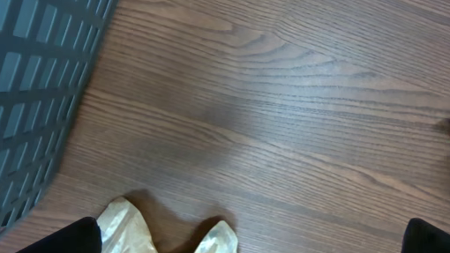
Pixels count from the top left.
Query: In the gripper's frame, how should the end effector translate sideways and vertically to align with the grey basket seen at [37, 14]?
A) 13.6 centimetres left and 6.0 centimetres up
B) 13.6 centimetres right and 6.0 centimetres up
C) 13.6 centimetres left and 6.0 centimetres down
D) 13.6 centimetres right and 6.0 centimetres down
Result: A)
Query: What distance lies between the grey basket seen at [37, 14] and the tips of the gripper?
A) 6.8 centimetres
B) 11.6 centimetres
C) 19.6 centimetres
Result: C)
